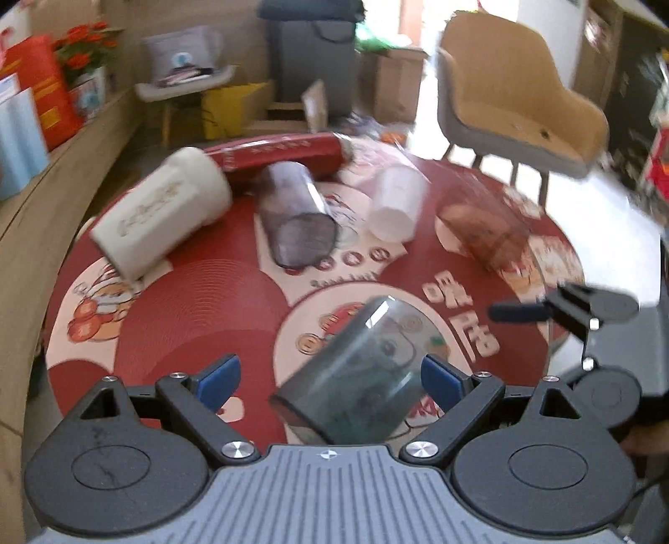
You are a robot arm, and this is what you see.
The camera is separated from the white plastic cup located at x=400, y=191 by 28.9 cm.
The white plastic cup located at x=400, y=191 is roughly 5.1 cm across.
